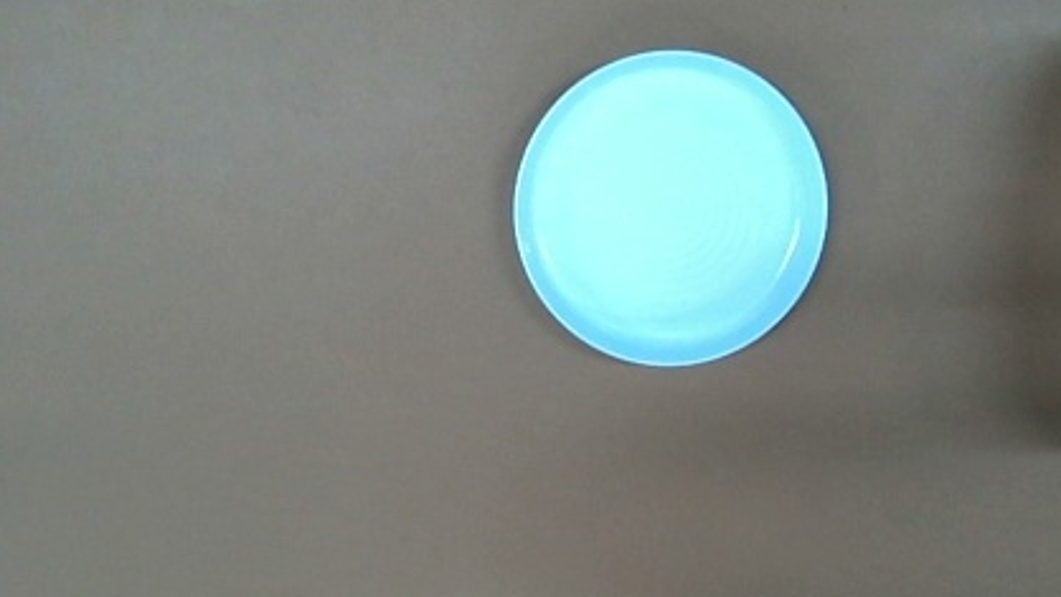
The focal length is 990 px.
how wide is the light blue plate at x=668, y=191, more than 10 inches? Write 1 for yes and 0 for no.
0

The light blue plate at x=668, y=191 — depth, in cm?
59.4

